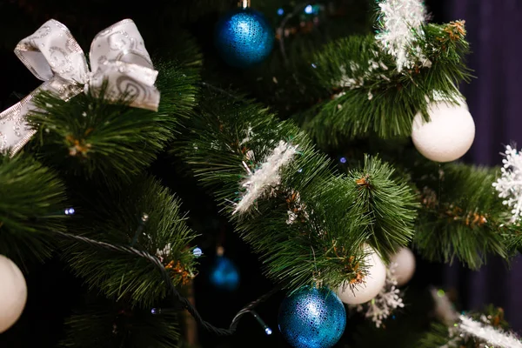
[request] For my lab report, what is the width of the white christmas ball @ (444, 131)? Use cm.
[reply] 5.8 centimetres.
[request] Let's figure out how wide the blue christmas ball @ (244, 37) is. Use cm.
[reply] 6.0 centimetres.
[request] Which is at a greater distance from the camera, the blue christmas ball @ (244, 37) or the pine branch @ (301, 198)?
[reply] The blue christmas ball.
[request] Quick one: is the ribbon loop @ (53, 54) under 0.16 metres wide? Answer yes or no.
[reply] Yes.
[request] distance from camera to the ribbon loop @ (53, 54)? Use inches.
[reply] 25.8 inches.
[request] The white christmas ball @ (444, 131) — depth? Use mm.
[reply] 711 millimetres.
